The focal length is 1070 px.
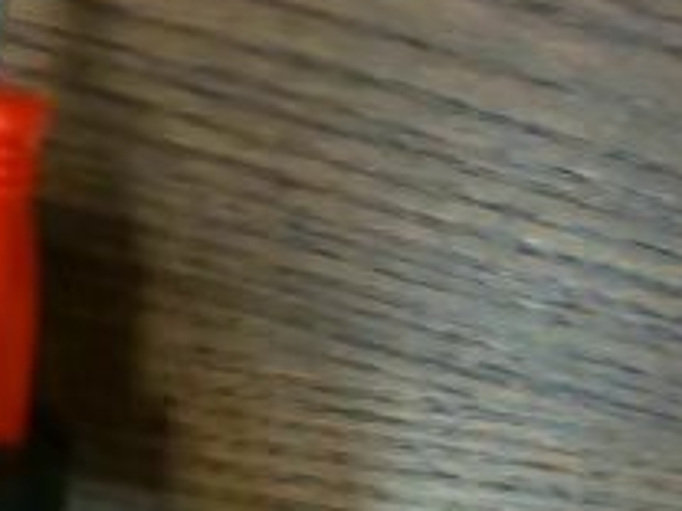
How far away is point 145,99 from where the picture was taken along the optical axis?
78 millimetres

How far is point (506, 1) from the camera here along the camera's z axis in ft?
0.27

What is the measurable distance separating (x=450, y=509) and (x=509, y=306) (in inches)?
0.73

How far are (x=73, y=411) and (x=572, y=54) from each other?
0.04m

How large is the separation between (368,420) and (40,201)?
33mm

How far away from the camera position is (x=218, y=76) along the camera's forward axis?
0.08 m

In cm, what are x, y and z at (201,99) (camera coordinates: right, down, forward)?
(-1.0, -1.1, 7.9)

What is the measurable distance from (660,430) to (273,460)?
0.03m

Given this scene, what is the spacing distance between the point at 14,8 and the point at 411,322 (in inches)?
1.54

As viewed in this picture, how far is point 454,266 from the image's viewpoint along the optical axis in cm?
8.8

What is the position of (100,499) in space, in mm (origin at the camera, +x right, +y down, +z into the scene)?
(-20, 20, 86)

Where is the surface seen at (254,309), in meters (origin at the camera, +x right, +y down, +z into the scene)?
(-0.007, 0.004, 0.085)

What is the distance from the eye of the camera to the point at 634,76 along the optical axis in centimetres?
8.8

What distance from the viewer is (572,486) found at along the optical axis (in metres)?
0.10

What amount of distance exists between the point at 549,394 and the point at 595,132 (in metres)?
0.02

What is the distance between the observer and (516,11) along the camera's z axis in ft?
0.28

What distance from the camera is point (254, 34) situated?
79 mm

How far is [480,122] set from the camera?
0.09 m
